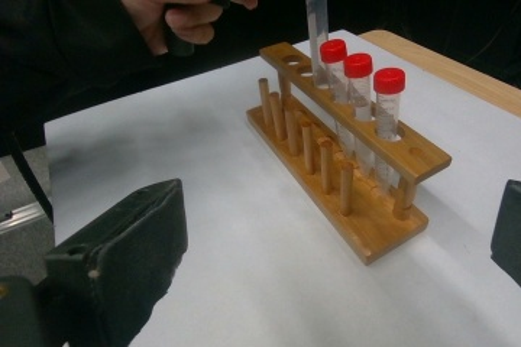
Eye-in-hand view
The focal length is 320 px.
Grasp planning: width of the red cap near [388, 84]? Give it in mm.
20 millimeters.
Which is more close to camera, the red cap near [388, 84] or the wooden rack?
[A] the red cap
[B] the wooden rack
A
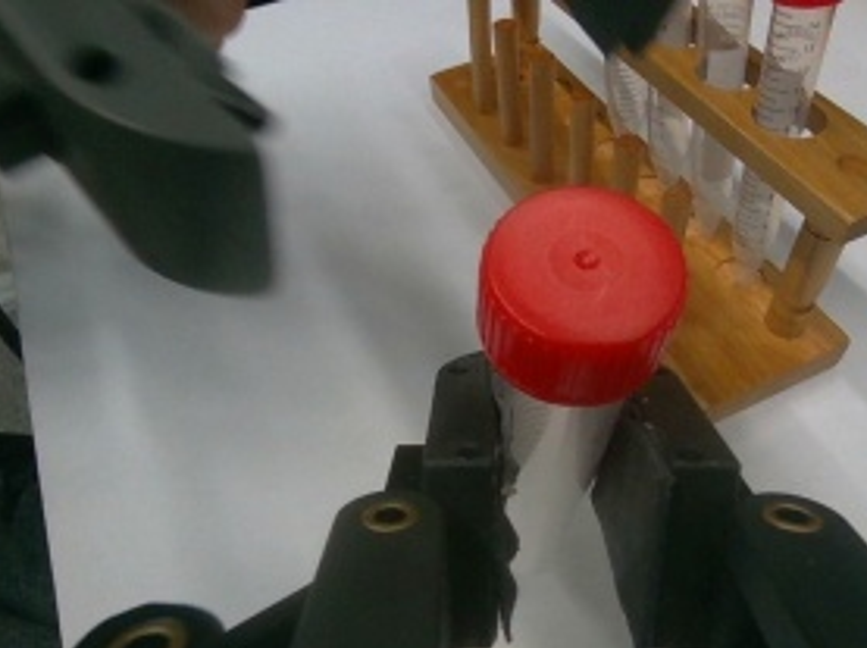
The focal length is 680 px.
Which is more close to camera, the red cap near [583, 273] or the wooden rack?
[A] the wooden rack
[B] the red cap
B
